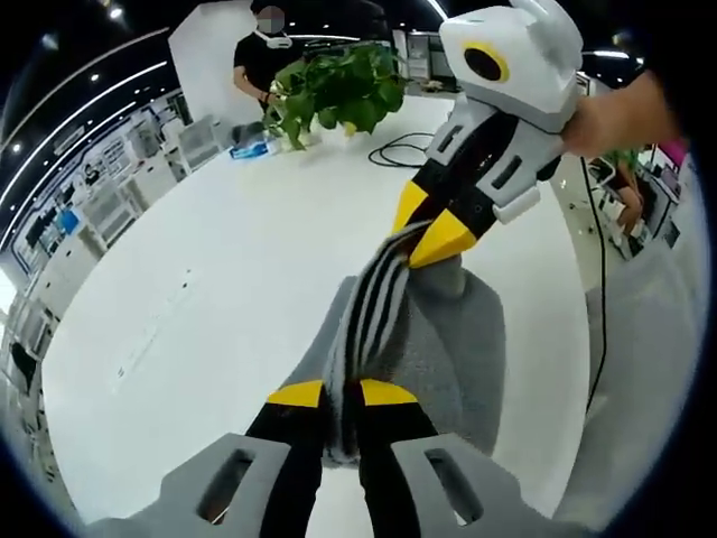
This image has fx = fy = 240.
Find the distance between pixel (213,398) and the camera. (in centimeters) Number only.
20.6
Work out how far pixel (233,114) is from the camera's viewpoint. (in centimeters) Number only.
225.8
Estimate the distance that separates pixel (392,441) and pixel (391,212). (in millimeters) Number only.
355
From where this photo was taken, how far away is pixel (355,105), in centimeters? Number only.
44.3
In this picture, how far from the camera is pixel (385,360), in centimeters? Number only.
13.0
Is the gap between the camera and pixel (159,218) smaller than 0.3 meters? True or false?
False.
